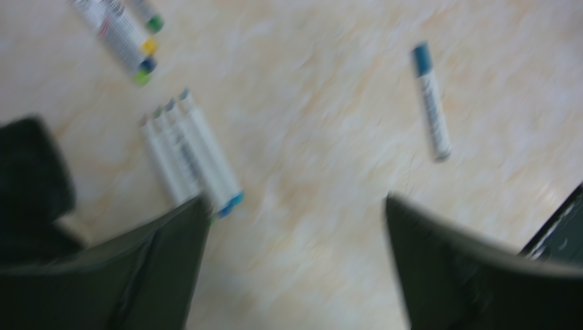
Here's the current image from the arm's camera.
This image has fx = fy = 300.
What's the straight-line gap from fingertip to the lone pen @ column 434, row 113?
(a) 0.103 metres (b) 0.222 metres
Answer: b
